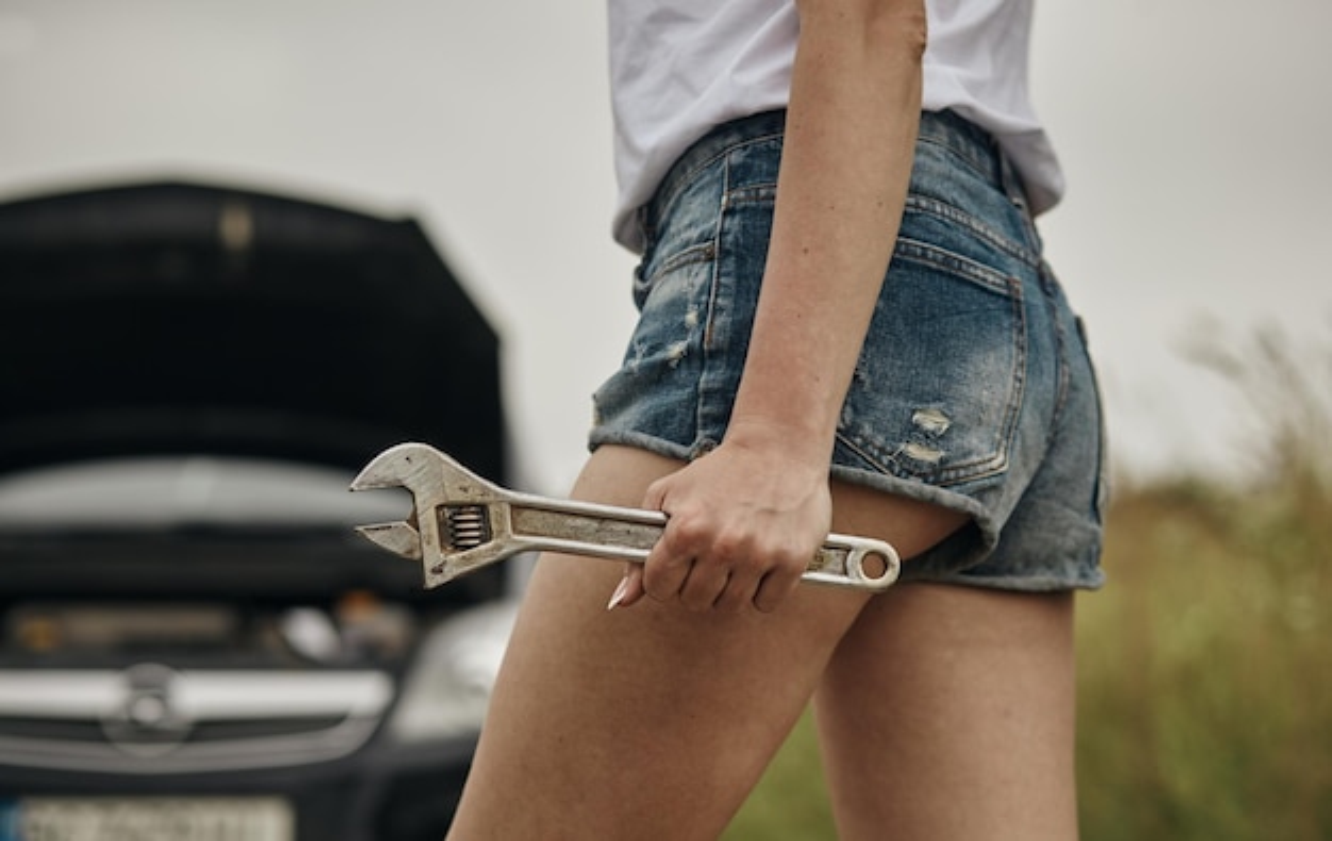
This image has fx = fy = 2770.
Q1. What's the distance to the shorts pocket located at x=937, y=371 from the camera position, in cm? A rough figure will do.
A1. 151 cm.

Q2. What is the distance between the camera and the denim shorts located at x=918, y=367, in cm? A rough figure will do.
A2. Maybe 151 cm.

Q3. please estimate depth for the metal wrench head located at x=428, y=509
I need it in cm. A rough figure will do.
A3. Approximately 147 cm.

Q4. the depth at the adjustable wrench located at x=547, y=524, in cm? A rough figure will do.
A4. The adjustable wrench located at x=547, y=524 sits about 146 cm away.

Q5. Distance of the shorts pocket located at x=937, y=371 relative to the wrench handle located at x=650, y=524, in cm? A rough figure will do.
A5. I get 19 cm.

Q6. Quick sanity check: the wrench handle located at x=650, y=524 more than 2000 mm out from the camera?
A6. no

